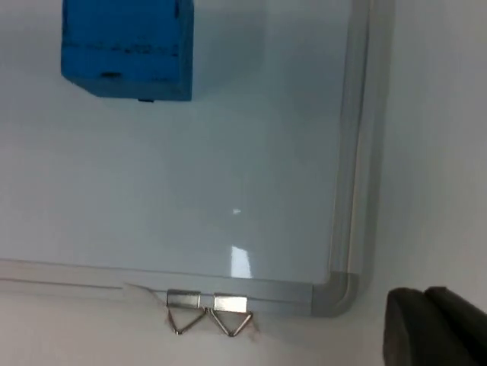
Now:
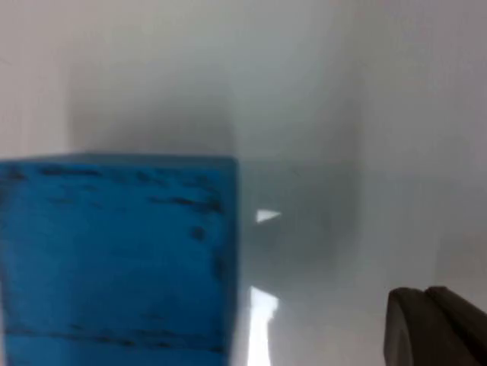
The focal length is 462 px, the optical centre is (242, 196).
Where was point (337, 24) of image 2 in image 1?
out of view
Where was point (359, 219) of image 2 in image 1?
[271, 51]
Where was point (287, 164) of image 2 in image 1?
[229, 17]
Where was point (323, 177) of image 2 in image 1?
[250, 25]
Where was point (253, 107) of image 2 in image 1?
out of view
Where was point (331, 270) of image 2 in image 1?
[254, 82]
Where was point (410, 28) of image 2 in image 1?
out of view
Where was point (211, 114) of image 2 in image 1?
out of view
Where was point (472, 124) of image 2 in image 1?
out of view
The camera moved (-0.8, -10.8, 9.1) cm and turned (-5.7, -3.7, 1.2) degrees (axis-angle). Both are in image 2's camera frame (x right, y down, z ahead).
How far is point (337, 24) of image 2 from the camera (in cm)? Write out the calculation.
Match in image 1: out of view, so can't triangulate
Estimated depth ≈ 13.8 cm
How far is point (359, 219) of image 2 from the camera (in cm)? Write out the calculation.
Match in image 1: (271, 51)
Lens distortion: small
With the camera's turn undone = (271, 51) rotated by (5.7, 3.7, -1.2) degrees = (299, -3)
Disparity in y = -3 − 219 = -222 px
Pixels from centre = -3 − 196 = -199 px
Depth = (focal length × move down − pixels from centre × move ahead) / disparity = (462 × (-10.8) − (-199) × 9.1) / (-222) = (-4989.6 − (-1810.9)) / (-222) = -3178.7 / (-222) = 14.3 cm
